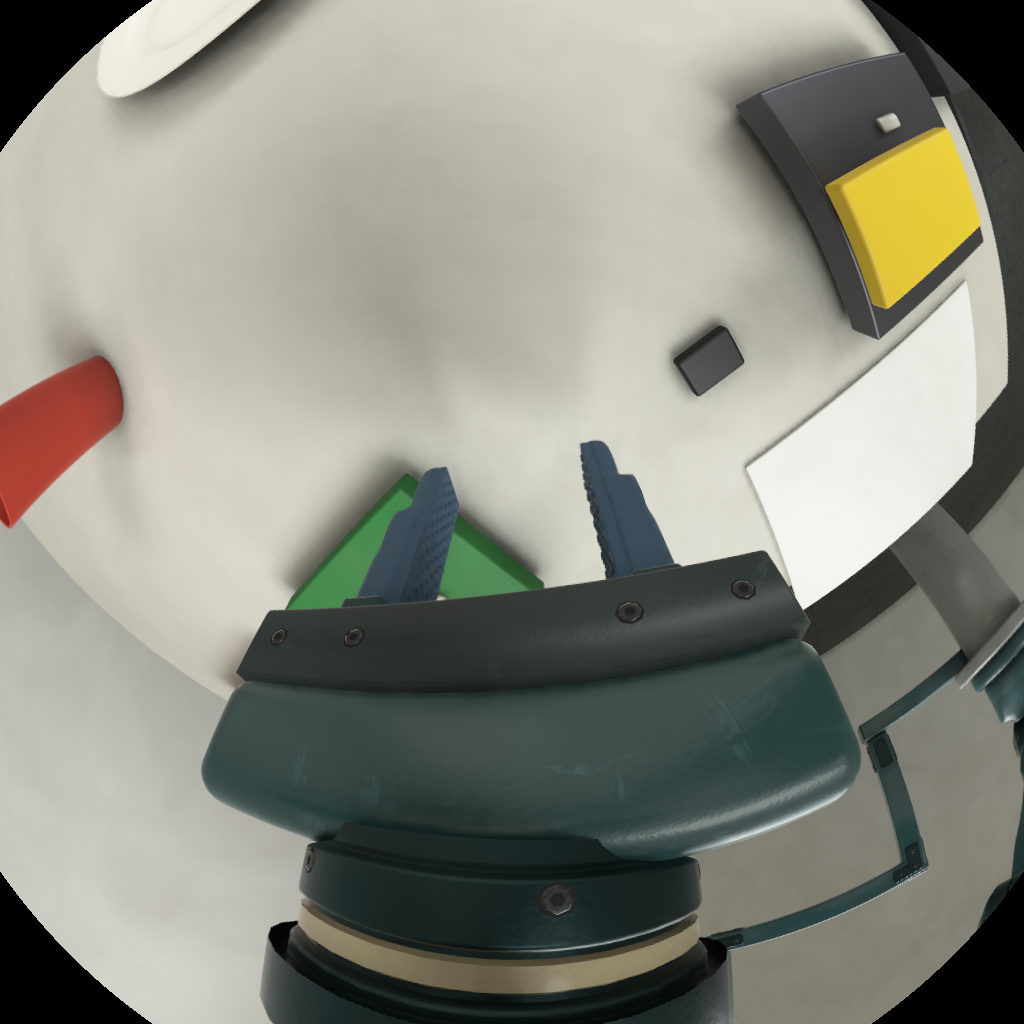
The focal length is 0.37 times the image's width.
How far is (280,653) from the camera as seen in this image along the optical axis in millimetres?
64

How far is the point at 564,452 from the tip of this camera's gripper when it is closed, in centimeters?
4.7

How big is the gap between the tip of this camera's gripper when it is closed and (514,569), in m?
0.079

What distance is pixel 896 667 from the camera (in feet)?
4.457

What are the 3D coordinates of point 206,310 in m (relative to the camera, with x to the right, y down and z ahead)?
(-0.164, -0.108, 0.134)

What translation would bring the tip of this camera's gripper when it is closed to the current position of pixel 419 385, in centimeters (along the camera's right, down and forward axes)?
(-4.6, -4.5, 1.6)

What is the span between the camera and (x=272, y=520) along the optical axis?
21.8 centimetres

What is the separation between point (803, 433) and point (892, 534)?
193mm

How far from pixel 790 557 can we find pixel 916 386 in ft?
0.541

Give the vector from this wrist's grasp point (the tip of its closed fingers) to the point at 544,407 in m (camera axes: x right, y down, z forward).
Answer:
(0.014, -0.035, 0.022)

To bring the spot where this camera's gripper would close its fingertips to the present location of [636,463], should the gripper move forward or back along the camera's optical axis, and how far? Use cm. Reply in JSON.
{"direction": "forward", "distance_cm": 3.9}

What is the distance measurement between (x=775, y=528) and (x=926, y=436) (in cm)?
16.8

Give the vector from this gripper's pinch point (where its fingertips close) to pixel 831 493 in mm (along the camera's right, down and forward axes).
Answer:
(219, 2, 43)

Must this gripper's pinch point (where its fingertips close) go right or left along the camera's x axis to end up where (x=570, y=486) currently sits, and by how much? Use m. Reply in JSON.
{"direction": "right", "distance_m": 0.030}

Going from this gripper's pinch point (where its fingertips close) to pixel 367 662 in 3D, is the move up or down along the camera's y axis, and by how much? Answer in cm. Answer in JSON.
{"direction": "down", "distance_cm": 4.1}

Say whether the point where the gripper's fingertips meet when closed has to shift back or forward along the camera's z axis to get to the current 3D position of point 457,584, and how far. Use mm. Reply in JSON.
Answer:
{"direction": "forward", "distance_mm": 60}

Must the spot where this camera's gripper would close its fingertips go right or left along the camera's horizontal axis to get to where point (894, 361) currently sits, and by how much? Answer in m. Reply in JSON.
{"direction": "right", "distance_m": 0.238}

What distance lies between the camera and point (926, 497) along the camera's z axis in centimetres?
19.2

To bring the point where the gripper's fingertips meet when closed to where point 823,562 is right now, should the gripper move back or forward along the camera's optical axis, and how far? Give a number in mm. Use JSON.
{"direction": "forward", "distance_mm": 82}

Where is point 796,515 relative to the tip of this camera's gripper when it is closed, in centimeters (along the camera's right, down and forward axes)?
(19.2, 1.7, 5.4)
